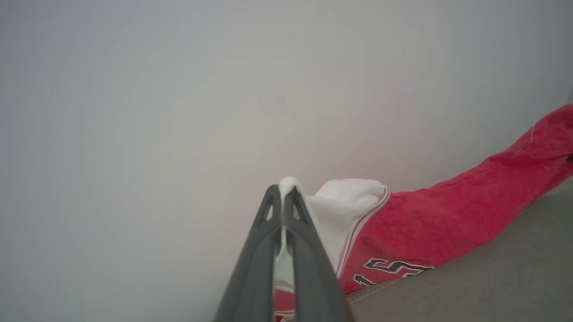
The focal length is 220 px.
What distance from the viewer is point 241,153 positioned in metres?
0.285

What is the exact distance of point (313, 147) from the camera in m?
0.275

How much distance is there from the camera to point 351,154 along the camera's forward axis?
0.950 ft

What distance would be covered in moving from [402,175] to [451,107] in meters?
0.115

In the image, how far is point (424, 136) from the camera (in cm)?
30.5

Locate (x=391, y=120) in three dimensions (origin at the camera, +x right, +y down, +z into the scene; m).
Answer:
(0.136, -0.043, 0.283)

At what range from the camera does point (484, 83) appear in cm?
29.2

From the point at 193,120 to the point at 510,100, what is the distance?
46.6cm

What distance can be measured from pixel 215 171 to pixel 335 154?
0.517 ft

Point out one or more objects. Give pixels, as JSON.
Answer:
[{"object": "garment", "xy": [447, 215]}]

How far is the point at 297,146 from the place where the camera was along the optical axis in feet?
0.907

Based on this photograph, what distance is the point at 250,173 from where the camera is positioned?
0.925ft

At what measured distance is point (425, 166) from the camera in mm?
329

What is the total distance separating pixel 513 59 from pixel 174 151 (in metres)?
0.483

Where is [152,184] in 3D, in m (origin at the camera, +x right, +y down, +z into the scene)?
(-0.176, 0.041, 0.287)
